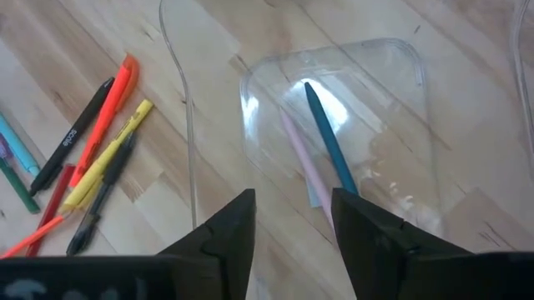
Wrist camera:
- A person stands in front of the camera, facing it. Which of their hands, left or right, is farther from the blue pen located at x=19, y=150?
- left
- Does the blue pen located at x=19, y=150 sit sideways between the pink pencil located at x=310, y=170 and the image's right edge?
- no
